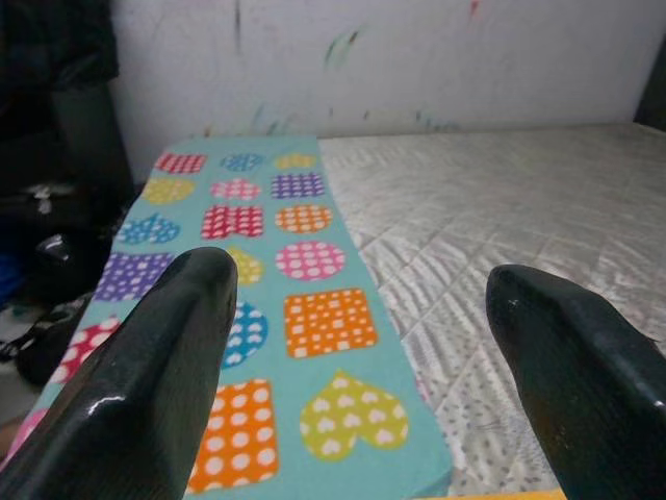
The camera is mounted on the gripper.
Input: What's the depth to point (29, 121), in inches?
Output: 36.2
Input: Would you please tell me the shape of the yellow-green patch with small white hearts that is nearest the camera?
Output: It is shaped like a heart.
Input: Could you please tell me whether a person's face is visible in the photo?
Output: No, there isn't one.
Input: In the actual world, point (580, 474) is how far from the spot seen at (260, 241), in inches?
Output: 31.2
Input: Looking at this photo, what's the depth of the spot seen at (260, 241), in inches?
Output: 32.9
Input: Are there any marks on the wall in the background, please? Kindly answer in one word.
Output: Yes
